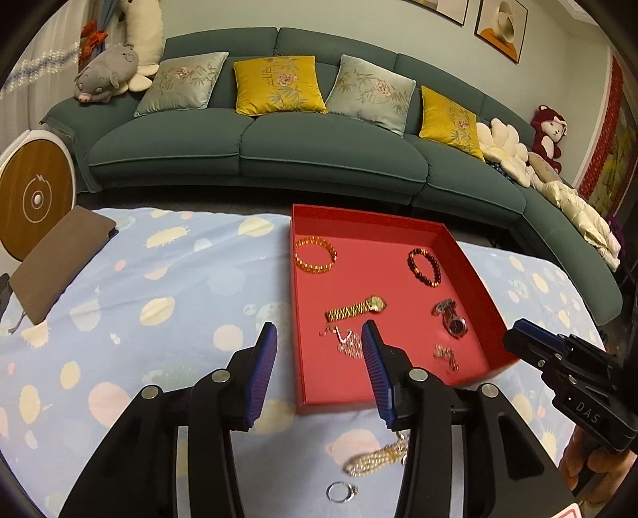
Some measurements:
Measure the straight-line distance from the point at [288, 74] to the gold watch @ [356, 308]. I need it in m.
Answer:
1.148 m
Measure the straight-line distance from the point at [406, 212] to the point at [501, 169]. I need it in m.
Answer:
0.714 m
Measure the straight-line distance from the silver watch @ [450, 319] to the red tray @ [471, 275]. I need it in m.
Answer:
0.073 m
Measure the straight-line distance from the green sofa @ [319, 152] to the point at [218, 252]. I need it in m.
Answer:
0.615 m
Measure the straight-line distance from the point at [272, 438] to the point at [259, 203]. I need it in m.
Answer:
1.035 m
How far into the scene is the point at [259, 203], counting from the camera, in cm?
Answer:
107.1 cm
